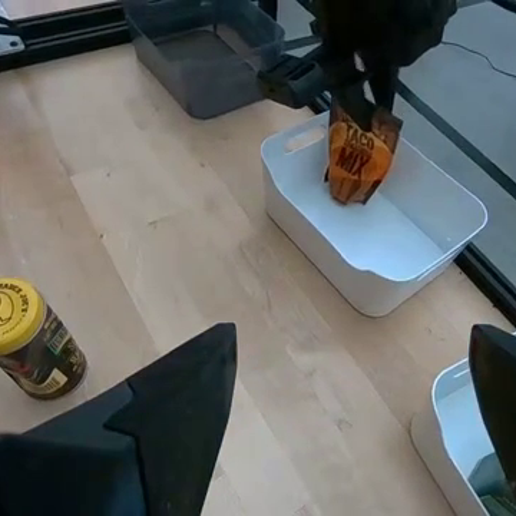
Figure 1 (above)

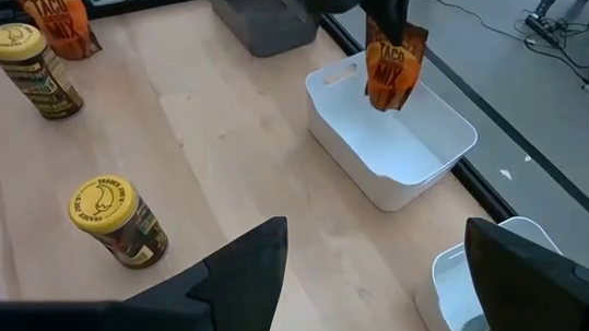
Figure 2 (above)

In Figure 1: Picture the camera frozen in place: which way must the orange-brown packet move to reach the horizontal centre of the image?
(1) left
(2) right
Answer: (1) left
